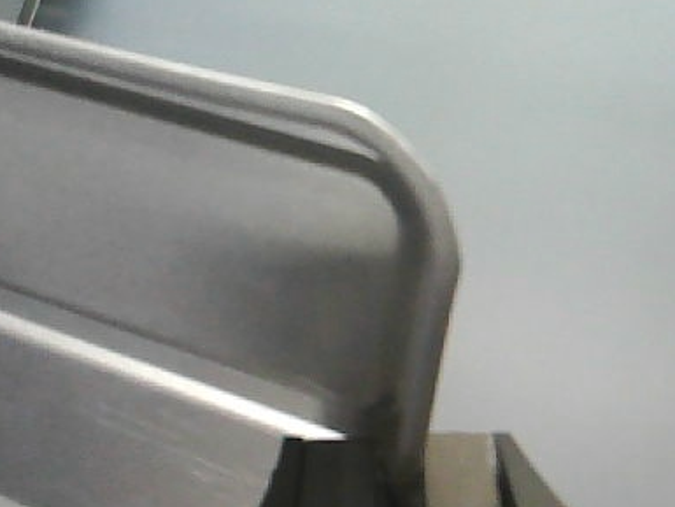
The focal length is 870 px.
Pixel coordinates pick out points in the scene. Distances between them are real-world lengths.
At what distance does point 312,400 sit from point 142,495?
54mm

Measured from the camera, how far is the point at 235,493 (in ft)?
0.53

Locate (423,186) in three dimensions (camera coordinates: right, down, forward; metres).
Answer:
(0.012, -0.010, 0.123)

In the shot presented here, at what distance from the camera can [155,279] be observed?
0.16 m

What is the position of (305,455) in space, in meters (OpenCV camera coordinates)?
(-0.004, 0.026, 0.111)

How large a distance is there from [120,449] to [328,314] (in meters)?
0.07

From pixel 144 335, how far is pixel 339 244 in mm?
54

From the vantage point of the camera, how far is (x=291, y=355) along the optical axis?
0.15m

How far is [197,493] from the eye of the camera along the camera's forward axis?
170mm

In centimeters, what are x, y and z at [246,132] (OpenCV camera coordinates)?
(-1.4, -1.8, 13.3)

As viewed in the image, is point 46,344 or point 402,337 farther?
point 46,344

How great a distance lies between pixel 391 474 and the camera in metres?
0.11

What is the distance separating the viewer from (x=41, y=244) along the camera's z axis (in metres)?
0.17

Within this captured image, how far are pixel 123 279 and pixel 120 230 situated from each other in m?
0.01

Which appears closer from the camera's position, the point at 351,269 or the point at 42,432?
the point at 351,269

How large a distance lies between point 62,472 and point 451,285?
106 millimetres

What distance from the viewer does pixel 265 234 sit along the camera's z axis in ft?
0.45

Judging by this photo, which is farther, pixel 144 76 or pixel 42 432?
pixel 42 432

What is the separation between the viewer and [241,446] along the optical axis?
16.2cm

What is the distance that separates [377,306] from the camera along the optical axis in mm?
131

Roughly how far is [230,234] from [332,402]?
32 mm
